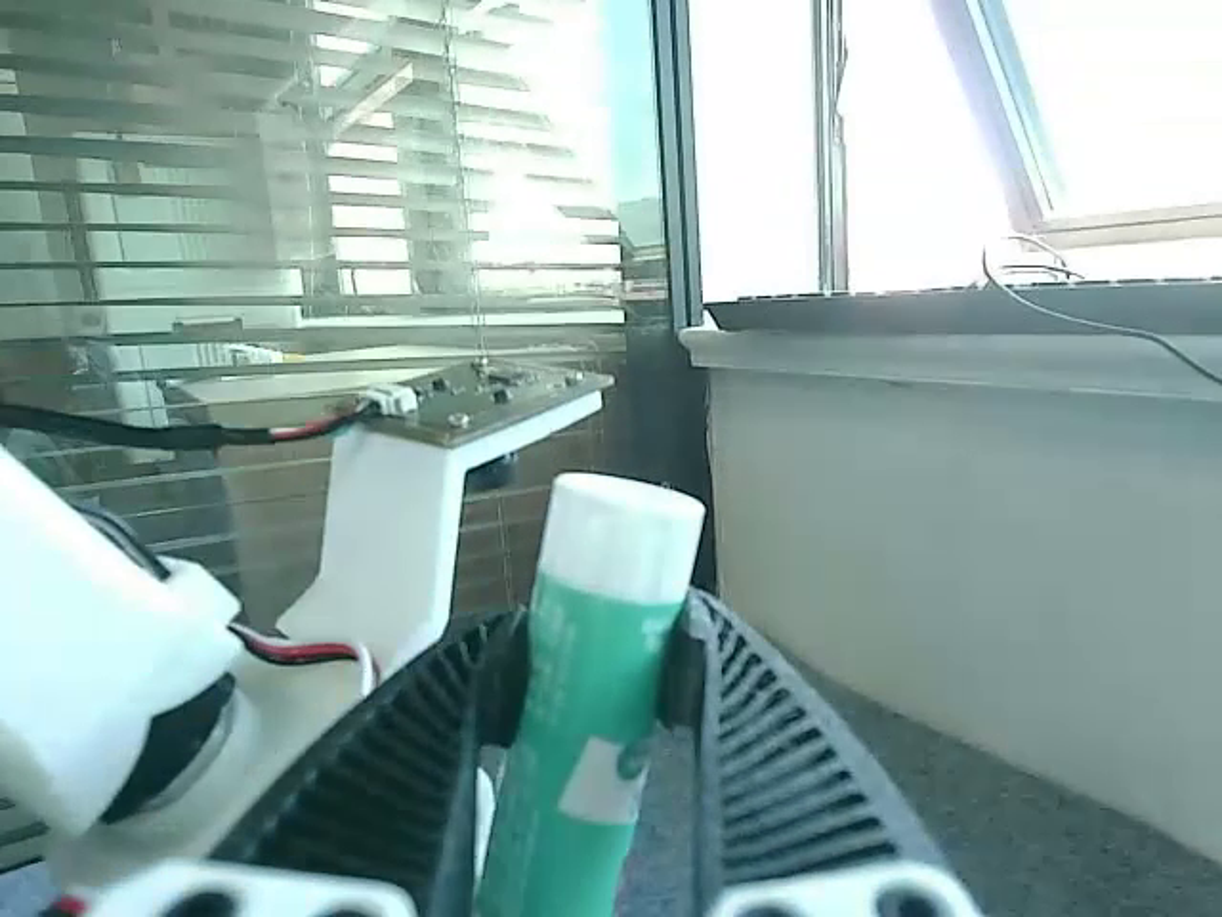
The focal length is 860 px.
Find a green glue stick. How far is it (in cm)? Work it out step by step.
Location: (617, 554)
Edges: (527, 693), (653, 716)
Size in pixels = sqrt((653 - 527)**2 + (716 - 693)**2) = 128 px
True size ~ 1.8 cm
Depth = focal length * true size / size in pixels = 860 * 1.8 / 128 = 12.1 cm
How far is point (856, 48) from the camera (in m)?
0.777
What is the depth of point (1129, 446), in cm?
42.8
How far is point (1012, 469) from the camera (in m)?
0.484
